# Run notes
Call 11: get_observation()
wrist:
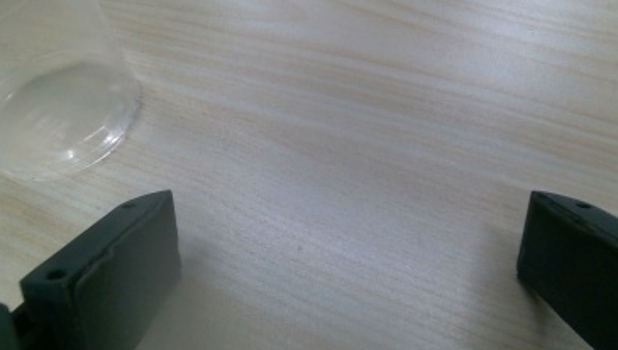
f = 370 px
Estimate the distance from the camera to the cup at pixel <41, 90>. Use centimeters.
Roughly 11.7 centimeters.
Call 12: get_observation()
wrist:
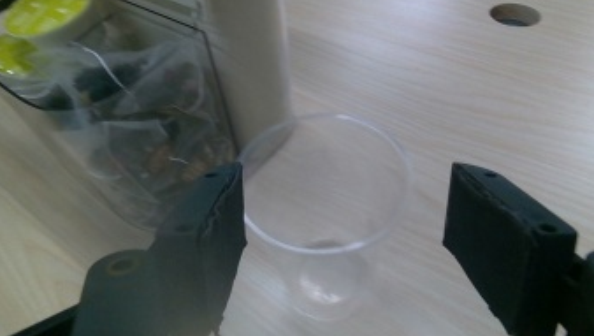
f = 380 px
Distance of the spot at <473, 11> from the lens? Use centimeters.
Roughly 39.5 centimeters from the viewpoint.
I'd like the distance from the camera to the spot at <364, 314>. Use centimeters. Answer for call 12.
It's about 21.2 centimeters away.
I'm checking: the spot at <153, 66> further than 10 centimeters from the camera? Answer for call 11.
yes
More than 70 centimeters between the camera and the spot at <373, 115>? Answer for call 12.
no
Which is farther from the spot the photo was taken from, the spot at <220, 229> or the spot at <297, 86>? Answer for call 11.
The spot at <297, 86>, it's more distant.
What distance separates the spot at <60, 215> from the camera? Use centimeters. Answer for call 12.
Maybe 26.9 centimeters.
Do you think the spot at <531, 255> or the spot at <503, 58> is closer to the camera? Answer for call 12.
The spot at <531, 255>.
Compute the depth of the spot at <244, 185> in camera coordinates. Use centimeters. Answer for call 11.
11.6 centimeters from the camera.
